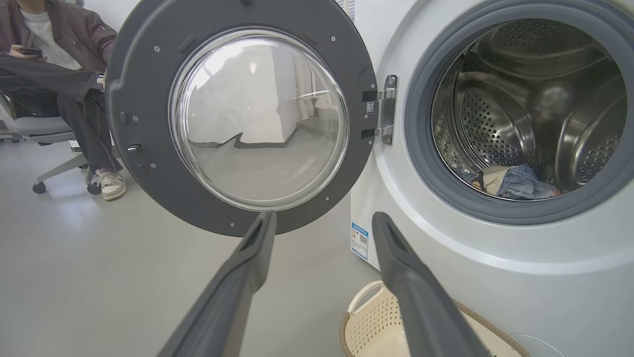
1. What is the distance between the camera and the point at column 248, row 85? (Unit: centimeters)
approximately 36.4 centimeters
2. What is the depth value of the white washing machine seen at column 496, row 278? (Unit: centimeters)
approximately 42.6 centimeters
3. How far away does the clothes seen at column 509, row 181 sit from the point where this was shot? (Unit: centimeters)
approximately 46.6 centimeters
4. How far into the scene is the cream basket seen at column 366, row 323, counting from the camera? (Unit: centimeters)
approximately 50.9 centimeters
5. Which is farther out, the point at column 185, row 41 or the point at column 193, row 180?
the point at column 193, row 180
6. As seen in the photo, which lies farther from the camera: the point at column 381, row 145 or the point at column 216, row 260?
the point at column 216, row 260
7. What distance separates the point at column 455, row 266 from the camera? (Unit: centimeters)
approximately 48.5 centimeters
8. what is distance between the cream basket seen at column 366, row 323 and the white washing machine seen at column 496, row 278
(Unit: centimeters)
approximately 26.3 centimeters
